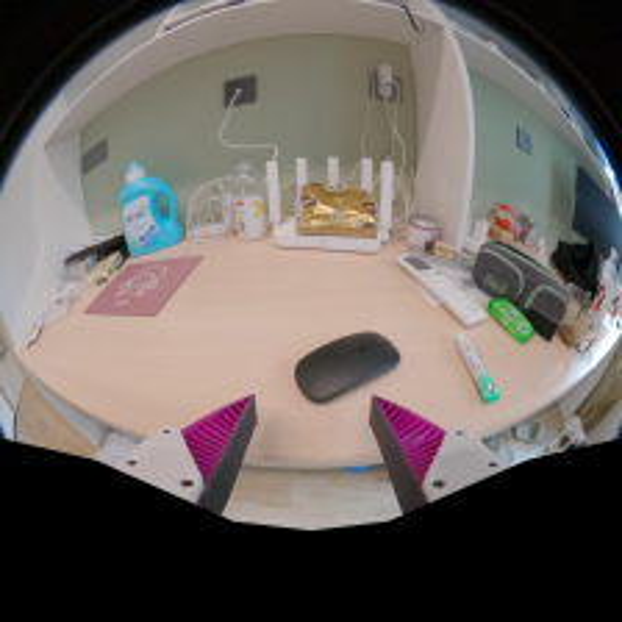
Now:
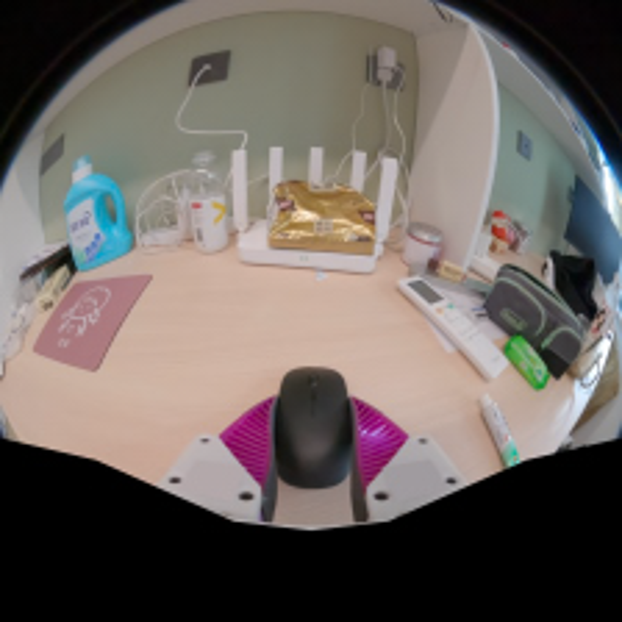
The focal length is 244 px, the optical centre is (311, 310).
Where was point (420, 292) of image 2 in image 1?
[413, 264]
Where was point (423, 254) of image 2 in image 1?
[421, 237]
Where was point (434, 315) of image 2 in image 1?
[422, 279]
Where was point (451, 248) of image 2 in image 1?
[446, 233]
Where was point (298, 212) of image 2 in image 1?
[318, 207]
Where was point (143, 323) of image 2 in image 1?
[197, 285]
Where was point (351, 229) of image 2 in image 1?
[357, 217]
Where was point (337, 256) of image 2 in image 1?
[348, 239]
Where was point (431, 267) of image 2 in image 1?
[428, 248]
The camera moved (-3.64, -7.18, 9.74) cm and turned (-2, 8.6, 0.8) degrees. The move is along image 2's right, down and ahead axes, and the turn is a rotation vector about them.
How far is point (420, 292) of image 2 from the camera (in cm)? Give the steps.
In image 1: (413, 264)
Lens distortion: too large to triangulate
Depth by eye ≈ 31.4 cm
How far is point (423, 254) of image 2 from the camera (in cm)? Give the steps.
In image 1: (421, 237)
Lens distortion: too large to triangulate
Depth by eye ≈ 37.5 cm
